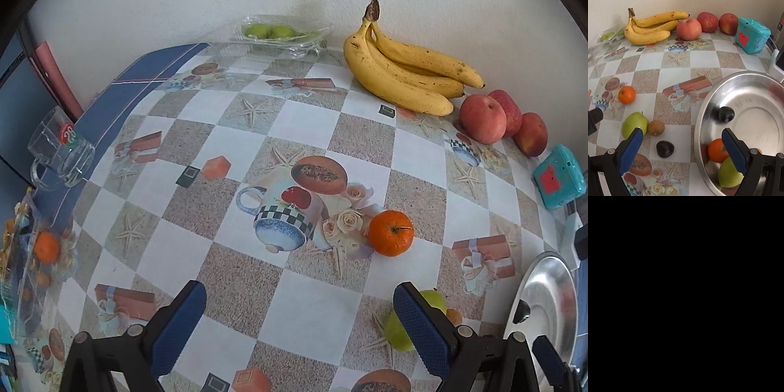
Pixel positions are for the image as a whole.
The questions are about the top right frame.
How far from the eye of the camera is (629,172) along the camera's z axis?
13.3 cm

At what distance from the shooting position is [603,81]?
0.233 metres

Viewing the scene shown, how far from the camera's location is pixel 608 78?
0.774ft

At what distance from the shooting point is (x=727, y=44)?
265mm

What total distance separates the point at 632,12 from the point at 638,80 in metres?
0.262

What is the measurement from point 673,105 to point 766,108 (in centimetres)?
18.4

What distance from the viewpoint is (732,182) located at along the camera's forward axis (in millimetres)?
88

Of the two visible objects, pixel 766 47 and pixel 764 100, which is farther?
pixel 766 47

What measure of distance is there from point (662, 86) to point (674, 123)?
0.254ft

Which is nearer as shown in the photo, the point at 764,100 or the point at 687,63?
the point at 764,100

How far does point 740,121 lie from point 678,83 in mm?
135

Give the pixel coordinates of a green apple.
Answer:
[729,176]

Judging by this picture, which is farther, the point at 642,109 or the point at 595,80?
the point at 595,80

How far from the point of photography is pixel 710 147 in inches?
5.22

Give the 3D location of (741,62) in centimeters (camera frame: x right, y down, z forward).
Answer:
(13.7, -8.7, 23.0)

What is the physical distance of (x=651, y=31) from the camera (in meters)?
0.278

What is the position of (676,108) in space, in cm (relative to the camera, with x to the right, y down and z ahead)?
(-1.6, 1.7, 18.5)

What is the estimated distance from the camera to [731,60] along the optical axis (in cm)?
23.2
